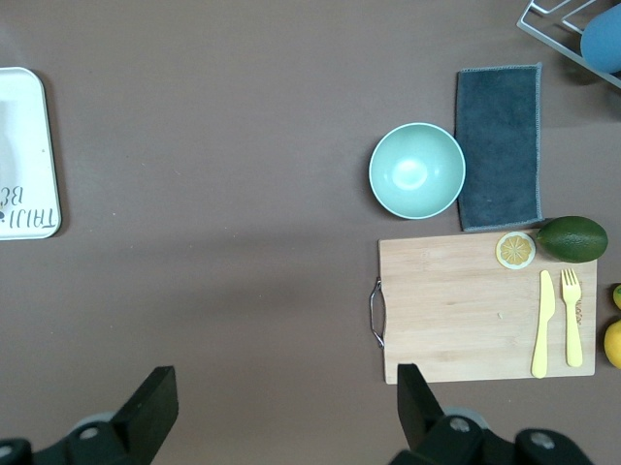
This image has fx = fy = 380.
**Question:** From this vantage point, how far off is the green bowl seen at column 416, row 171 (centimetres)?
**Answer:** 56.2 centimetres

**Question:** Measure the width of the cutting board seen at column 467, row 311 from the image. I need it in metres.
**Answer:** 0.325 metres

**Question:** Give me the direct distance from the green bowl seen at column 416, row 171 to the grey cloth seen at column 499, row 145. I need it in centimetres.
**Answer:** 12.9 centimetres

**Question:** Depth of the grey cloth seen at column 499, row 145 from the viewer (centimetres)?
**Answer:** 55.8 centimetres

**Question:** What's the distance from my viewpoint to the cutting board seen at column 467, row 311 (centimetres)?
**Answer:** 58.1 centimetres

